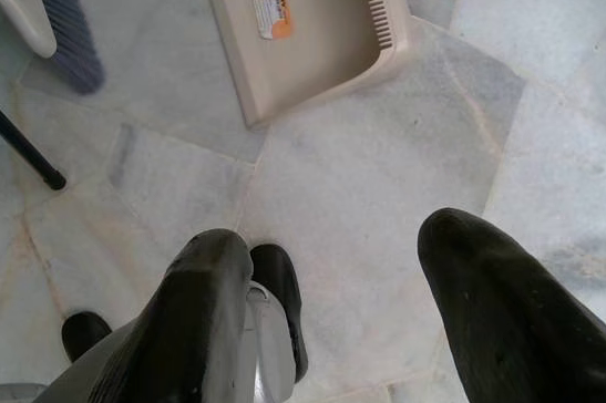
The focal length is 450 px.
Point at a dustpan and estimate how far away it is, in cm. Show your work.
Location: (308, 37)
Opposite edges: (226, 50), (404, 0)
Size in pixels = √((404 - 226)² + (50 - 0)²) = 185 px
Real size ≈ 24.2 cm
Distance from the camera = focal length · real size / size in pixels = 450 · 24.2 / 185 = 58.9 cm
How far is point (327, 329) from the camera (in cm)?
63.4
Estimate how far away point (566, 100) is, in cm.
61.6
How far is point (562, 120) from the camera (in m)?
0.62
